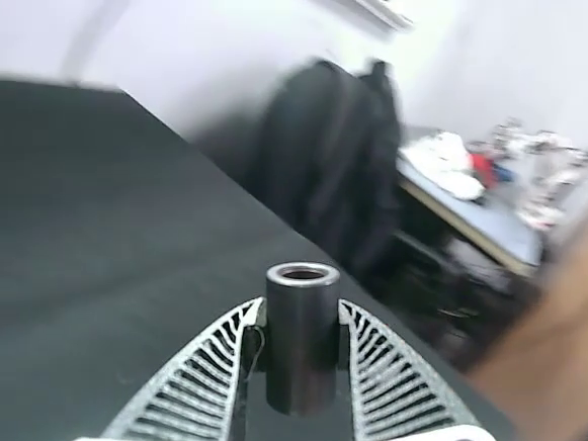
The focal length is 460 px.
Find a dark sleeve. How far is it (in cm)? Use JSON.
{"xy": [301, 339], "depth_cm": 12.3}
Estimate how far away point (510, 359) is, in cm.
153.5
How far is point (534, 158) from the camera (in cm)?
160.4
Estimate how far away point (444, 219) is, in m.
1.185
